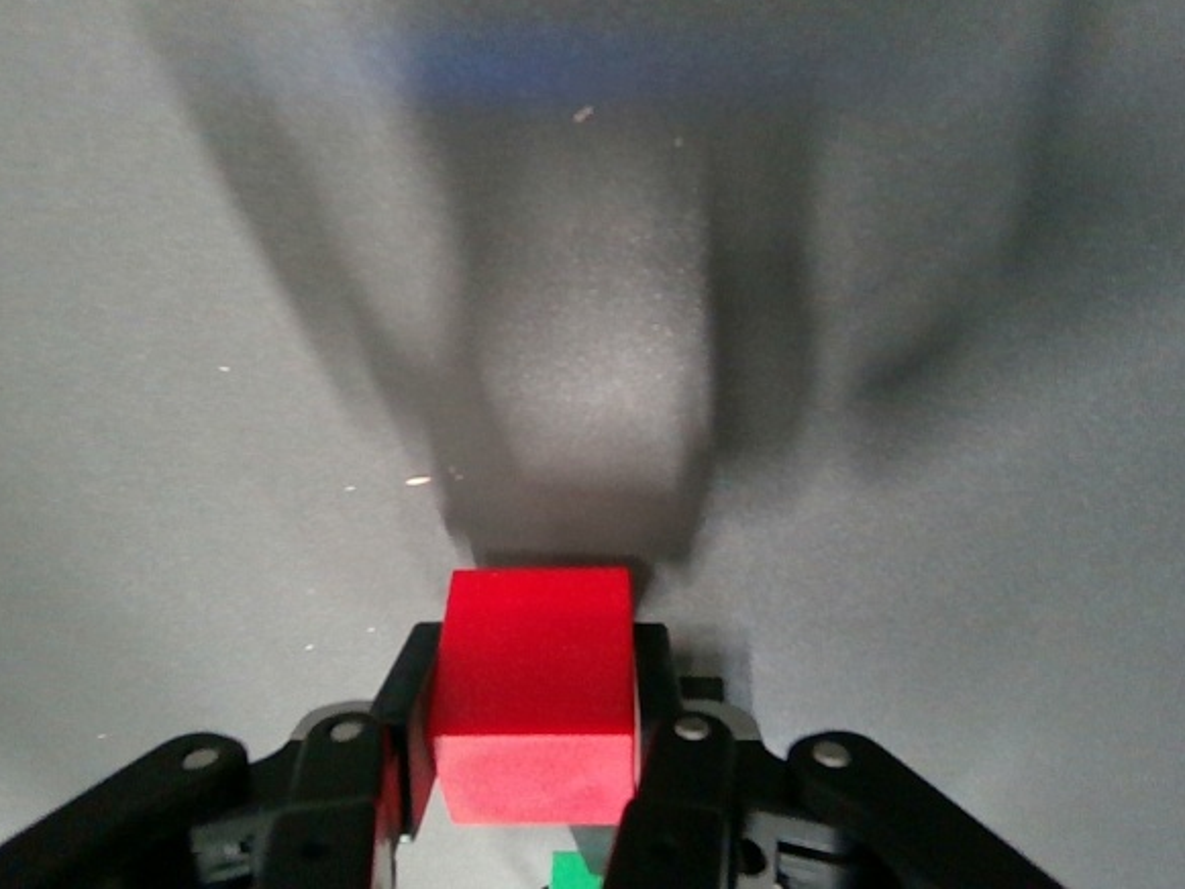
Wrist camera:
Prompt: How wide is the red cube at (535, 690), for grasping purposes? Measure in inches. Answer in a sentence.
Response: To fit around the red cube at (535, 690), the fingers should spread 1.3 in.

